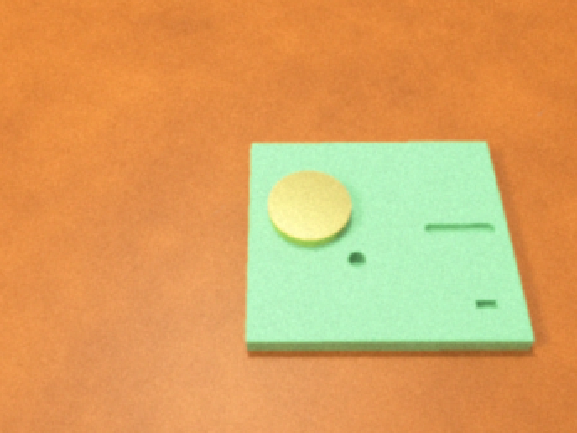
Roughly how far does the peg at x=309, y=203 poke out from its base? Roughly 0.7 cm.
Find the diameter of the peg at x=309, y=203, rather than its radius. Roughly 4.0 cm.
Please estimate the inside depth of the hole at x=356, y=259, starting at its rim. Roughly 0.7 cm.
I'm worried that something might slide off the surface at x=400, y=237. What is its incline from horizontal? Roughly 0°.
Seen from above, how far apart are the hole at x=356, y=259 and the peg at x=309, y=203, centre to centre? Roughly 3.5 cm.
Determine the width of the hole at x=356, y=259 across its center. Roughly 0.9 cm.
